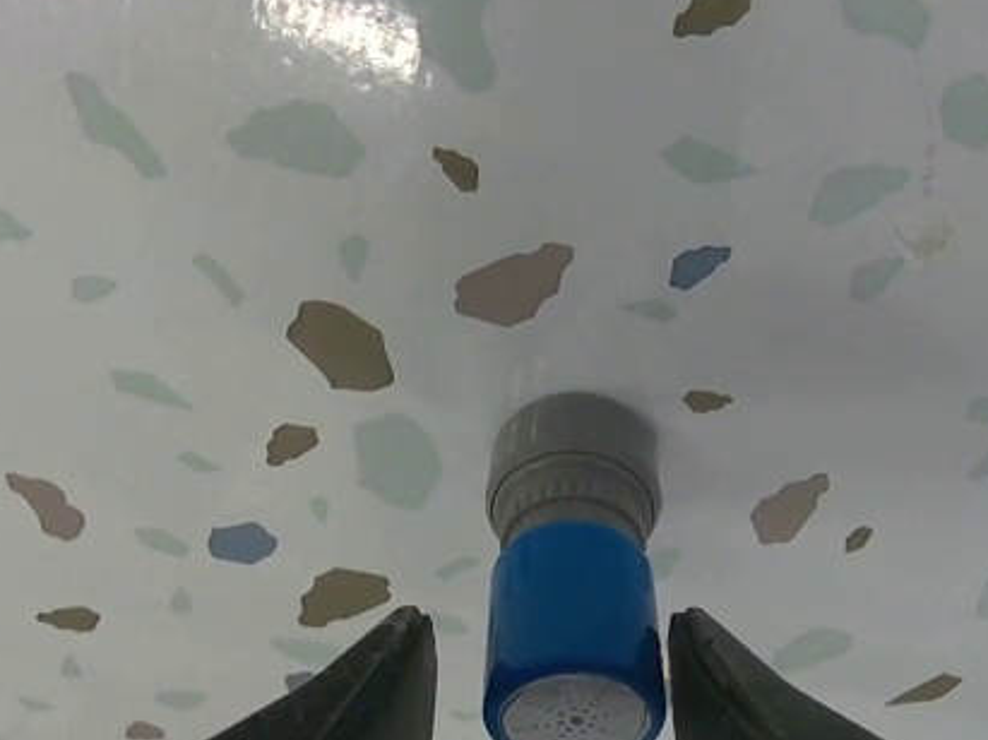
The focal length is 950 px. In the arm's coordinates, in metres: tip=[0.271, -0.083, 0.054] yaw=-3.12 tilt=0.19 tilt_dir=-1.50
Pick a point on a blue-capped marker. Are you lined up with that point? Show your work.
Blue-capped marker: at (575, 611)
Going straight down, the gripper lands at: (548, 618)
Error right in the picture ≈ 0.004 m
Error up in the picture ≈ 0.011 m
Picture right, in the arm's axes = (cos(yaw), sin(yaw)) = (cos(-3.12), sin(-3.12)) = (-1.000, -0.022)
Picture up, in the arm's axes = (-sin(yaw), cos(yaw)) = (0.022, -1.000)
Move = error right × picture right + error up × picture up = 0.004 × (-1.000, -0.022) + 0.011 × (0.022, -1.000) = (-0.004, -0.011) m
Target = tip + move = (0.271, -0.083) + (-0.004, -0.011) = (0.267, -0.094) m
Length of the move = √((-0.004)² + (-0.011)²) = 0.012 m
Lined up (within 0.02 m)? 0.012 < 0.02, so yes
